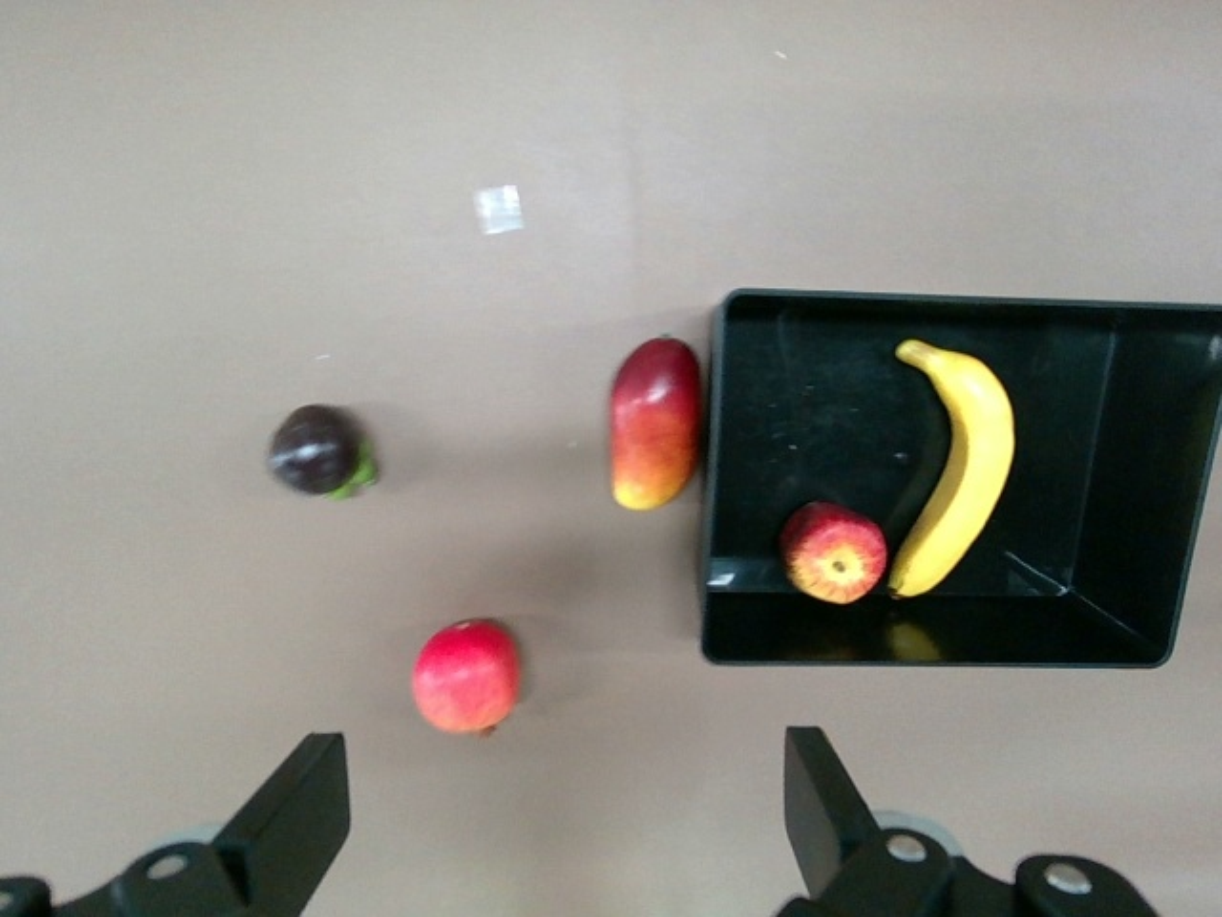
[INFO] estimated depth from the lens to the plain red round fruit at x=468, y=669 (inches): 20.7
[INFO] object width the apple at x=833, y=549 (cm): 7.4
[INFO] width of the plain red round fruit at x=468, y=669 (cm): 7.5
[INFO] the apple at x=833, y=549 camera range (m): 0.506
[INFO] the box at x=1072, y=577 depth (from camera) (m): 0.588
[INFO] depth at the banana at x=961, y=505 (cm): 52.0
